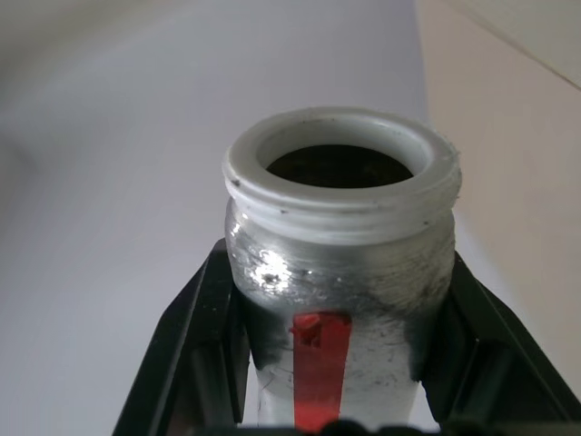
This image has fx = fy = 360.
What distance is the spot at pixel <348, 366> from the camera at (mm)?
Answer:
approximately 67 mm
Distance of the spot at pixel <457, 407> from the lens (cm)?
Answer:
approximately 6.8 cm
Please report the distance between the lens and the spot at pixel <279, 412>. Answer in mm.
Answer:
approximately 84 mm
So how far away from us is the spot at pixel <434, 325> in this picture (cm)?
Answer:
approximately 6.9 cm
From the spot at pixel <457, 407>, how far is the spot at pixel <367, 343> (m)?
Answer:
approximately 0.023 m
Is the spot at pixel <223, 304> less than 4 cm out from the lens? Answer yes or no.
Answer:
no
